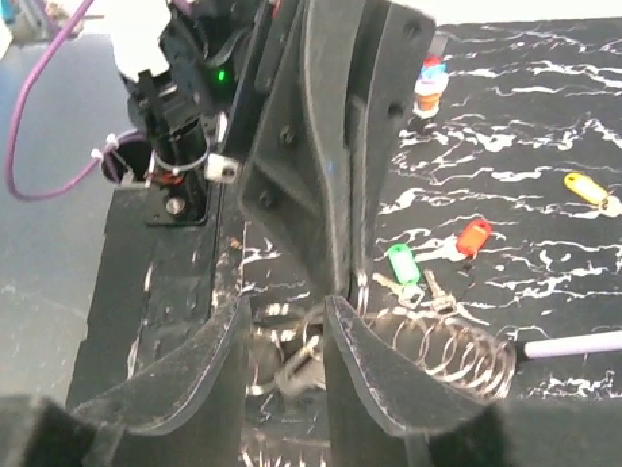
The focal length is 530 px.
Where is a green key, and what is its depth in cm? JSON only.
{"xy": [400, 255], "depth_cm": 53.7}
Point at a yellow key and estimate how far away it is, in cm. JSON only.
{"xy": [578, 183], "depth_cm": 57.7}
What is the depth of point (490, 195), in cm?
57.7
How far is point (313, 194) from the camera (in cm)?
20.0
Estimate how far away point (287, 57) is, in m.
0.204
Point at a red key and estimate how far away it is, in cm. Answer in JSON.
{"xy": [472, 238], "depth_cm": 54.1}
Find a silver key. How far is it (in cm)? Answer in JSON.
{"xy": [409, 295], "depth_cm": 51.2}
